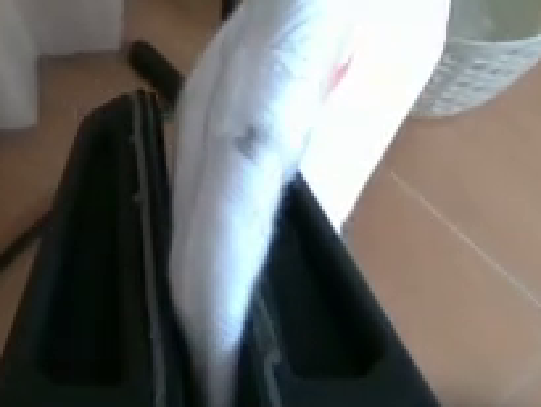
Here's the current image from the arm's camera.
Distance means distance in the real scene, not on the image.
The spot at pixel x=3, y=88 lies at a distance from the spot at pixel x=172, y=56 of about 0.31 m.
Looking through the camera, the spot at pixel x=32, y=27 is about 1.21 m away.
The camera sees the spot at pixel x=9, y=196 at a depth of 1.26 m.
The camera's distance to the spot at pixel x=3, y=88 comes out to 1.14 m.
The straight-line distance between the spot at pixel x=32, y=27 and the spot at pixel x=9, y=281 is 0.37 m.
The spot at pixel x=9, y=281 lies at roughly 1.22 m from the camera.
Straight-line distance, the spot at pixel x=523, y=11 to the spot at pixel x=14, y=149: 0.81 m.
